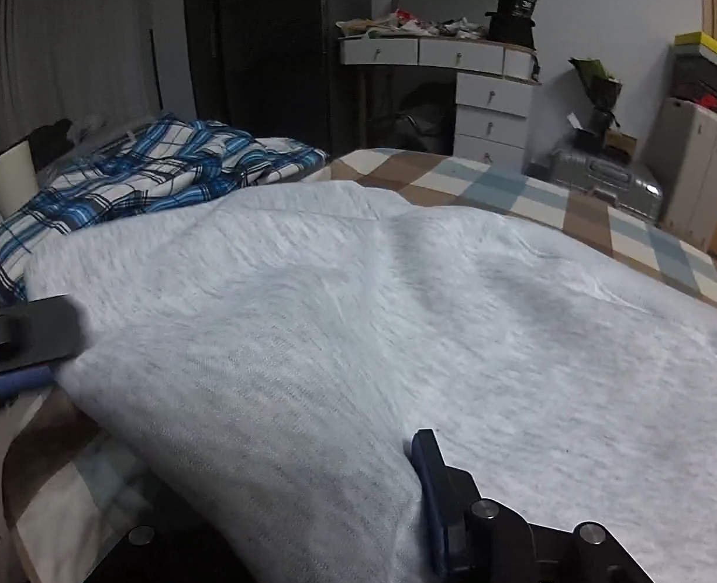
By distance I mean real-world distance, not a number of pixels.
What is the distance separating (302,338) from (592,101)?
1.806 m

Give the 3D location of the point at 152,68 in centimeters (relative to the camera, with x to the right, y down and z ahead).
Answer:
(-137.2, -156.5, 181.0)

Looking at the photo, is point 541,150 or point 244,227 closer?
point 244,227

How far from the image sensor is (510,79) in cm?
121.2

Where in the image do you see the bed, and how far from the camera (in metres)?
[619,219], 0.374 metres

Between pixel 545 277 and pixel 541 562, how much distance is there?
0.525ft

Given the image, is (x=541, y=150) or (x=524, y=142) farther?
(x=541, y=150)

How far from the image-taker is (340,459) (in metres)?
0.082

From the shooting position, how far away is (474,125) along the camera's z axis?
4.589ft

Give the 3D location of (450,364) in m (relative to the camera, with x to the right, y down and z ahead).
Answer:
(0.039, 0.031, 0.148)

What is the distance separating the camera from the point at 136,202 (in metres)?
0.247

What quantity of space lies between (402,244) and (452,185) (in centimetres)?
25.4

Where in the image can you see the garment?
[416, 321]

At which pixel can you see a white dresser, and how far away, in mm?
[492, 98], 1286 mm

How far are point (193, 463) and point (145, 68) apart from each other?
8.964 feet

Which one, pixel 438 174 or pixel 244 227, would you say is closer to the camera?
pixel 244 227

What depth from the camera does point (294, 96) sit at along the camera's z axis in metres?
1.674

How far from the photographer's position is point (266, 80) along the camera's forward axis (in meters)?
1.667

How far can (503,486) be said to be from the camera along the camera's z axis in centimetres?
10.4

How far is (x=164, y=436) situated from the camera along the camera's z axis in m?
0.073

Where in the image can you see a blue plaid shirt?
(141, 180)

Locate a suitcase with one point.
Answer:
(609, 180)
